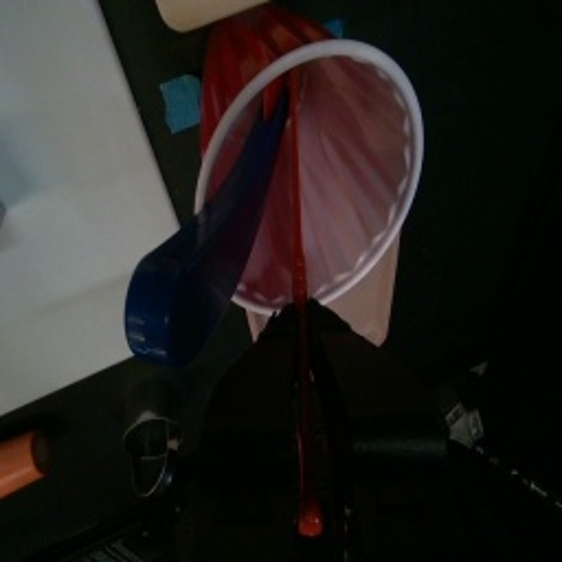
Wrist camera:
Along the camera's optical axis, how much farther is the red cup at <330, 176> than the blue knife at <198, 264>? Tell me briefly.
Estimated 0.09 m.
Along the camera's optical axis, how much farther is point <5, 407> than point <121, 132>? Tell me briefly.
Estimated 0.09 m.
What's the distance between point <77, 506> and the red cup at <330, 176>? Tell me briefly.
0.45 m
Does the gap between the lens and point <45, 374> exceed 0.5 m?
Nope
